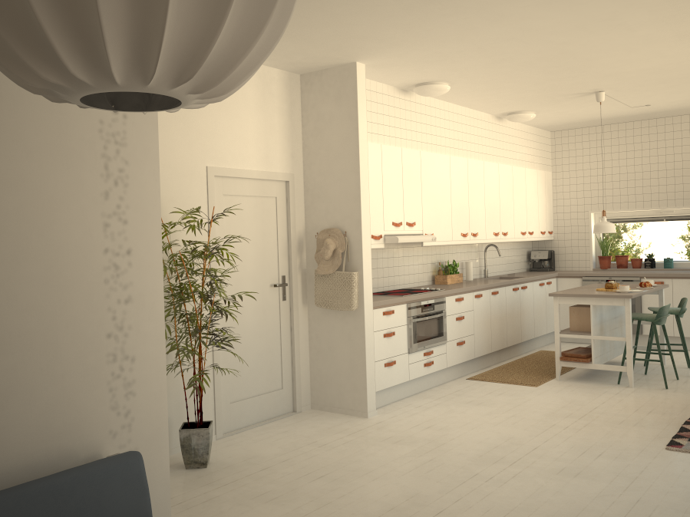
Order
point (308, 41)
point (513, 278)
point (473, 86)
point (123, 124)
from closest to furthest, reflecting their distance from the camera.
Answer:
point (123, 124)
point (308, 41)
point (473, 86)
point (513, 278)

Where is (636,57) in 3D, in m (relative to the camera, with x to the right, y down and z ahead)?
(2.43, -1.68, 5.62)

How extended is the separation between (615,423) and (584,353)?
156 centimetres

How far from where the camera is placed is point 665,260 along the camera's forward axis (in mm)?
8737

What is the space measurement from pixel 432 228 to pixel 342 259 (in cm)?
162

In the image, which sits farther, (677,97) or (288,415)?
(677,97)

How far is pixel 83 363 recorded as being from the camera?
2335 millimetres

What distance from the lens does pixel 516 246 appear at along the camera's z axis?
941 centimetres

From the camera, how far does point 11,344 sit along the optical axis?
7.03 feet

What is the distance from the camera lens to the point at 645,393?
6.07 metres

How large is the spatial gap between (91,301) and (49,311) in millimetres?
155

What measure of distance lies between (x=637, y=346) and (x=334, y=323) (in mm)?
3761

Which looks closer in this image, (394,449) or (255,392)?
(394,449)

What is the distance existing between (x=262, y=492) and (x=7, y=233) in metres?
2.42

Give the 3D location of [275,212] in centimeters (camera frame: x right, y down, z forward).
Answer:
(-58, -38, 567)

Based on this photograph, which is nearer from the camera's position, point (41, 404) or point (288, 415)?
point (41, 404)

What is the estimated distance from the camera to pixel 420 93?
6407mm

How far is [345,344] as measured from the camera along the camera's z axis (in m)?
5.67

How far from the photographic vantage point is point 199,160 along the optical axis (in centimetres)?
497

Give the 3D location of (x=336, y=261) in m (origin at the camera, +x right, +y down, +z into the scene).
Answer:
(-0.07, 0.02, 5.60)

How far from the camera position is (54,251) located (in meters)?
2.25

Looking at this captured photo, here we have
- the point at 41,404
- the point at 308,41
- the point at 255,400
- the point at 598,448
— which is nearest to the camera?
the point at 41,404

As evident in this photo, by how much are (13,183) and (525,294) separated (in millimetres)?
6917
